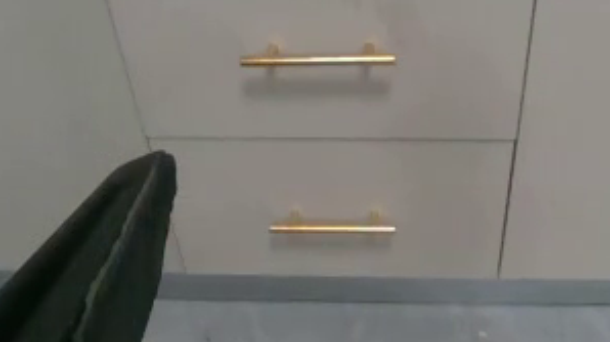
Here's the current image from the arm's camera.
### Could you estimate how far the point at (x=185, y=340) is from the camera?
95.2 centimetres

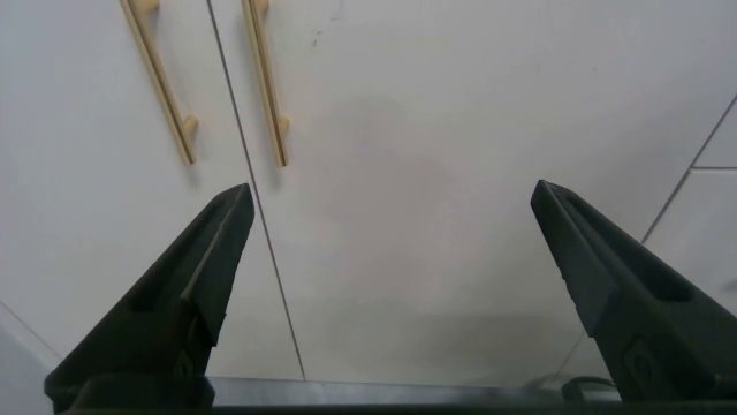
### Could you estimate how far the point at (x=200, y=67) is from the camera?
26.9 centimetres

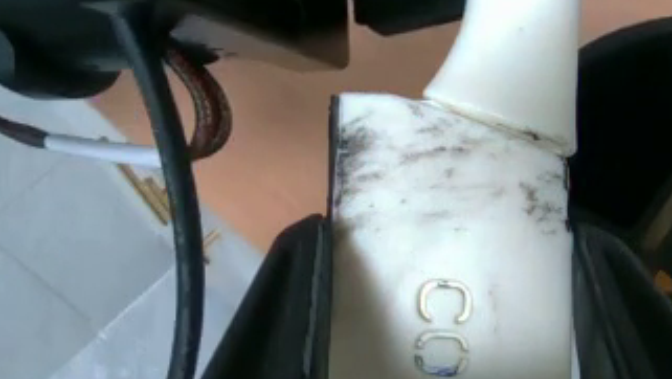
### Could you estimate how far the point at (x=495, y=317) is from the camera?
12.1 centimetres

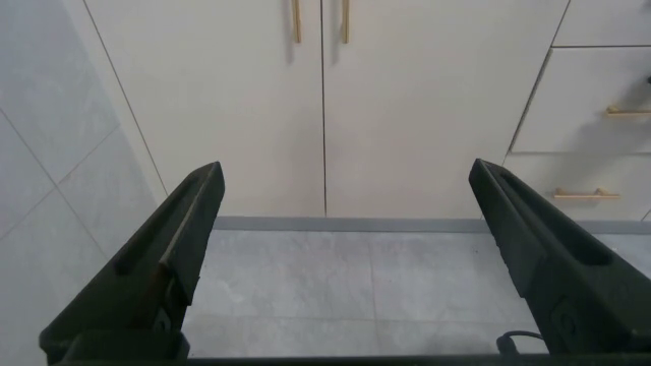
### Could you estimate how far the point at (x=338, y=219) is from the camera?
92.5 centimetres

